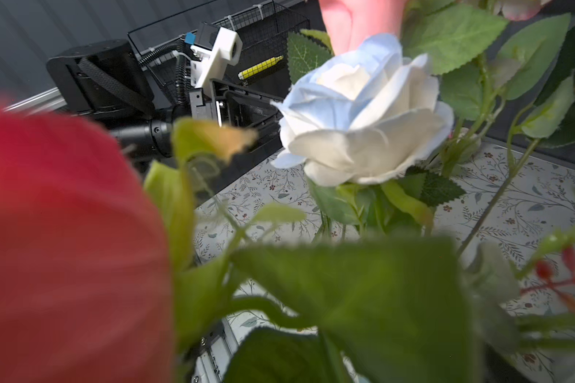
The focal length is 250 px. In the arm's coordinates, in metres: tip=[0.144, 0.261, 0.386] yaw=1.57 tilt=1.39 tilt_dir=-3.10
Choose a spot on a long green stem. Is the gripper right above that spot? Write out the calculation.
Long green stem: pixel (534, 141)
Spot straight below the gripper: (306, 298)
Gap right in the picture ≈ 0.150 m
Gap up in the picture ≈ 0.089 m
Picture right, in the arm's axes = (cos(yaw), sin(yaw)) = (cos(1.57), sin(1.57)) = (0.001, 1.000)
Picture up, in the arm's axes = (-sin(yaw), cos(yaw)) = (-1.000, 0.001)
Move = gap right × picture right + gap up × picture up = 0.150 × (0.001, 1.000) + 0.089 × (-1.000, 0.001) = (-0.089, 0.150) m
Goal = tip + move = (0.144, 0.261) + (-0.089, 0.150) = (0.055, 0.411) m
Length of the move = √((-0.089)² + 0.150²) = 0.174 m
Lined up (within 0.02 m)? 0.174 ≥ 0.02, so no
